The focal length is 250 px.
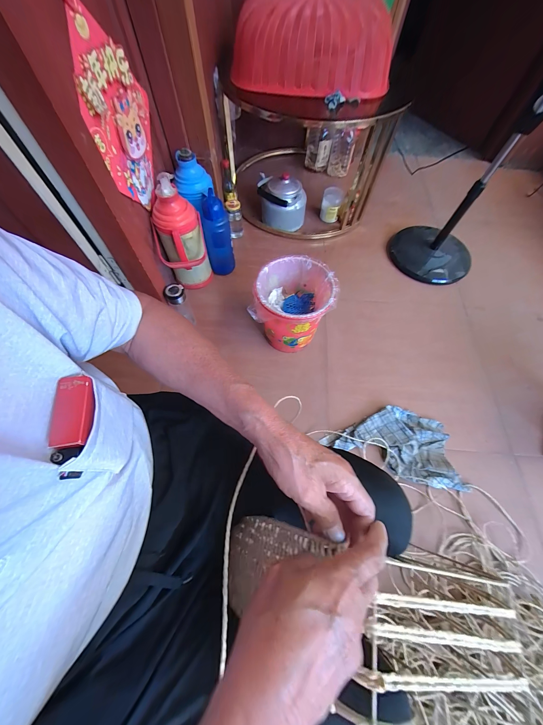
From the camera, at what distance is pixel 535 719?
47.9 centimetres

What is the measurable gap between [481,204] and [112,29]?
1.552 m

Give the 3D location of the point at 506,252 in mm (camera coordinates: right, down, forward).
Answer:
(1080, -506, 1146)

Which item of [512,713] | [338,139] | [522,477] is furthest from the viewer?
[338,139]

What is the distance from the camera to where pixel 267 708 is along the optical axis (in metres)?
0.153

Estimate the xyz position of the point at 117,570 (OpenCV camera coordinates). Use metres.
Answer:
(-0.154, 0.208, 0.250)

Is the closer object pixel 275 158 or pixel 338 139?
pixel 338 139

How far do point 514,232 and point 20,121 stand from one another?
178.8cm

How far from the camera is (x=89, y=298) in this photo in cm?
24.3

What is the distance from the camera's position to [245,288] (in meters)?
1.099

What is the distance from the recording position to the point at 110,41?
54.8cm

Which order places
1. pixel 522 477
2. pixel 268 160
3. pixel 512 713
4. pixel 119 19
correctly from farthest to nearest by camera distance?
pixel 268 160 → pixel 522 477 → pixel 119 19 → pixel 512 713

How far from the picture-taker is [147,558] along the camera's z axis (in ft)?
0.907

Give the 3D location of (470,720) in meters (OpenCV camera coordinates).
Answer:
(0.386, 0.694, 0.484)

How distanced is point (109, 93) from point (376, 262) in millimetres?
1072

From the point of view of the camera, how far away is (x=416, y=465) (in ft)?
2.535

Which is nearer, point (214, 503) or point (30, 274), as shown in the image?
point (30, 274)

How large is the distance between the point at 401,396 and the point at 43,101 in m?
1.106

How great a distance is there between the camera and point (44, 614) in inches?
7.88

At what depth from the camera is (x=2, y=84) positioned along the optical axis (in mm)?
383

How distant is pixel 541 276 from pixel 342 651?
5.249ft

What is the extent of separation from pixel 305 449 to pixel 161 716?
0.965 feet

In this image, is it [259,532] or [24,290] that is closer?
[24,290]
